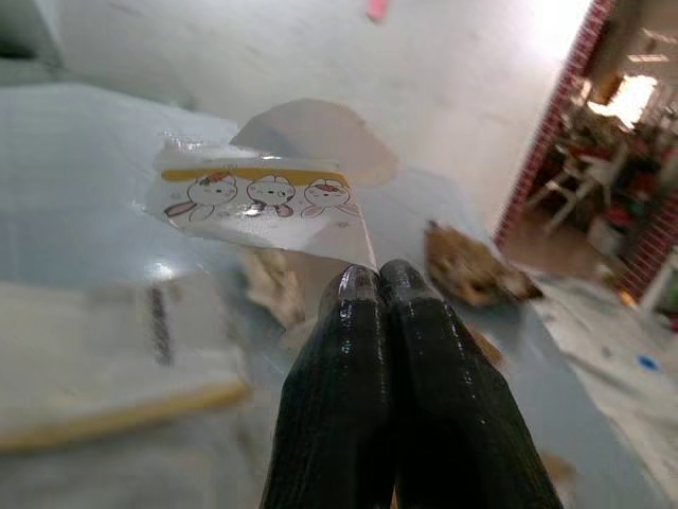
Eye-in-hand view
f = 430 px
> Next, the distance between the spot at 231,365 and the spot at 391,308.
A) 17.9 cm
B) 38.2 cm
A
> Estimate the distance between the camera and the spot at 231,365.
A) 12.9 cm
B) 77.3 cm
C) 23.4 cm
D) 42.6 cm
C
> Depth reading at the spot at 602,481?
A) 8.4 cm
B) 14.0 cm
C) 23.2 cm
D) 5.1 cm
C
